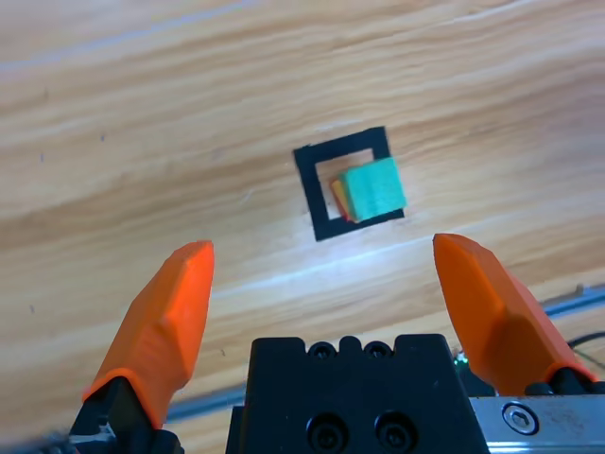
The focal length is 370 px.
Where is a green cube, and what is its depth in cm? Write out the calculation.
Pixel: (372, 184)
Endpoints: (366, 164), (381, 214)
Span in pixels = √((381 − 366)² + (214 − 164)²) = 52 px
Physical span ≈ 4.3 cm
Distance = focal length × physical span / span in pixels = 370 × 4.3 / 52 = 30.6 cm
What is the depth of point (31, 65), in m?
0.37
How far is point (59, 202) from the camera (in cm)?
39.4
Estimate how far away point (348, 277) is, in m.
0.42
